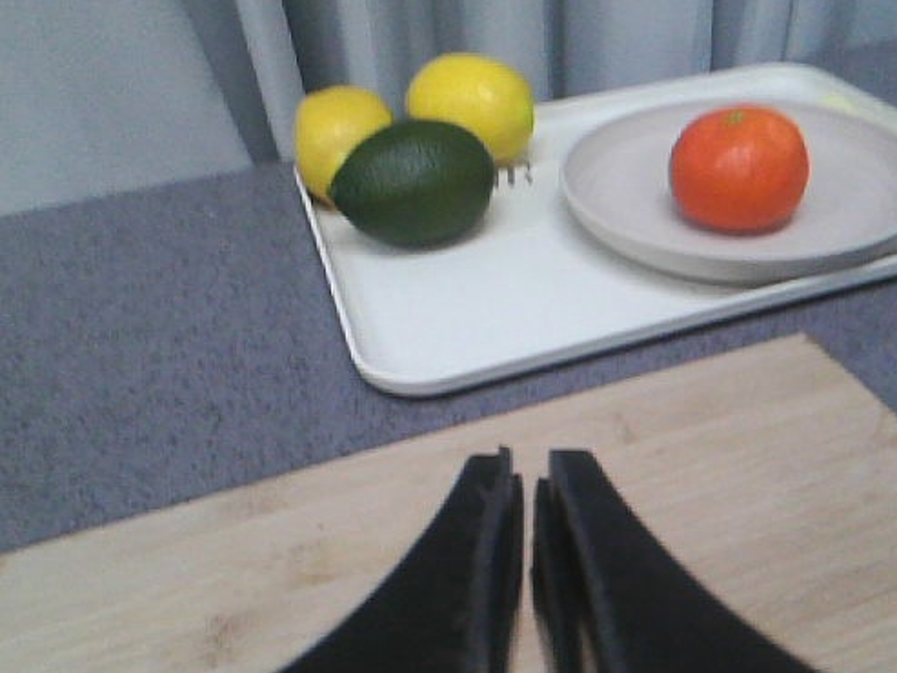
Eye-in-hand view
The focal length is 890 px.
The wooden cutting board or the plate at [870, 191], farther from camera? plate
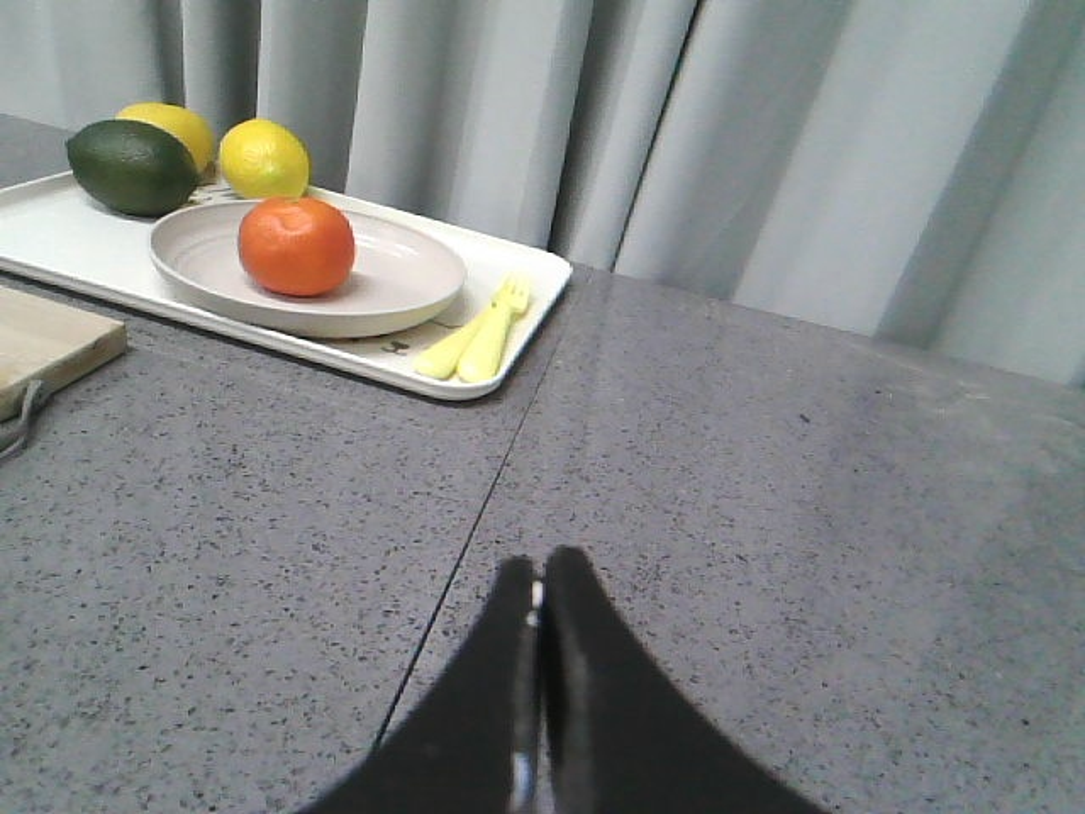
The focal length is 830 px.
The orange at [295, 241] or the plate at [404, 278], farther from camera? plate
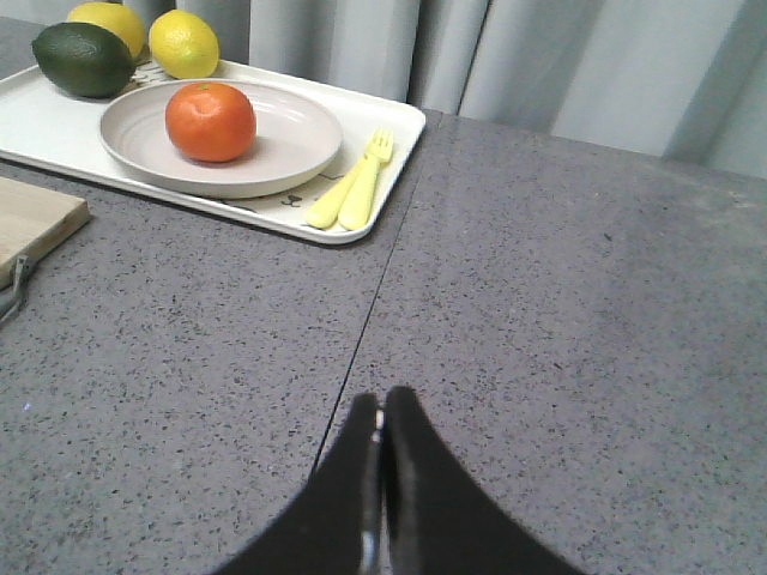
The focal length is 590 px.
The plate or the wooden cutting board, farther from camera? plate
